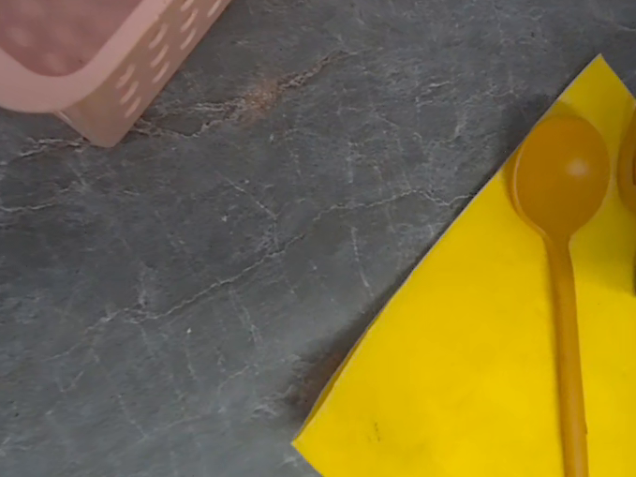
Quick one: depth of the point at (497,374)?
Approx. 24.5 centimetres.
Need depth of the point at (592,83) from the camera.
Approx. 26.8 centimetres.
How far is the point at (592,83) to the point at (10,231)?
Approx. 23.8 centimetres.
